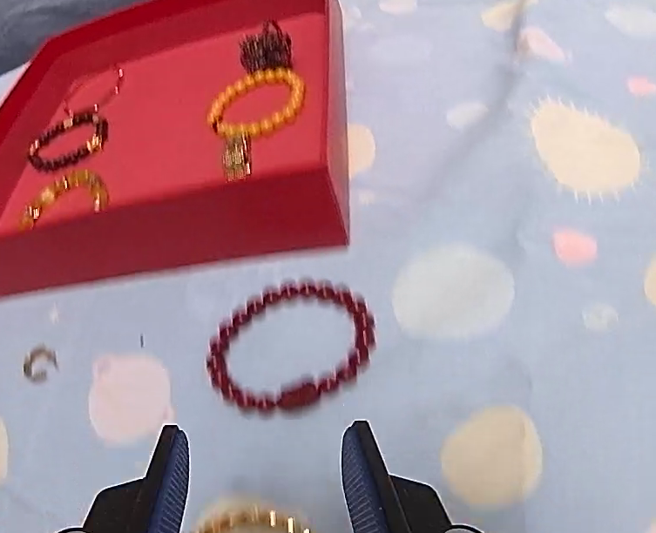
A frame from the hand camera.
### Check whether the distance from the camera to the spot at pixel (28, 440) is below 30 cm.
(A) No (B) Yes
B

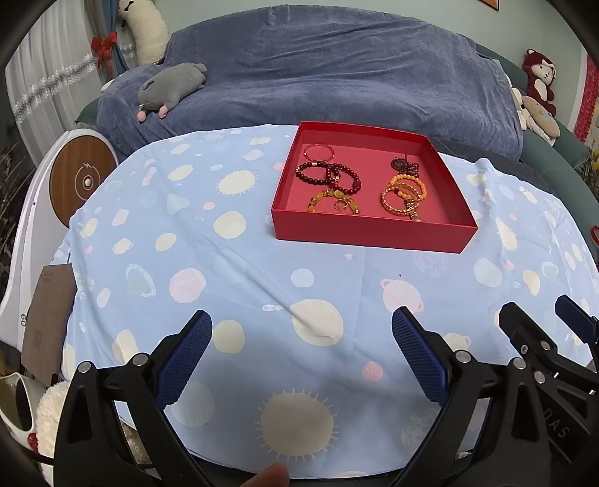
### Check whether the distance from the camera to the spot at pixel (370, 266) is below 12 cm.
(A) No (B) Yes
A

